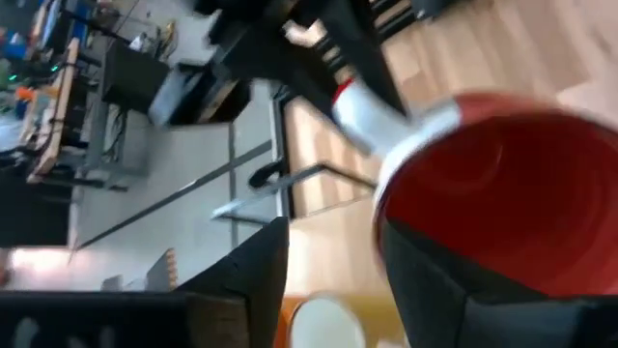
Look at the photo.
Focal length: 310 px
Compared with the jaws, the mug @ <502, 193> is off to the right.
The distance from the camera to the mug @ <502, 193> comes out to 12.5 cm.
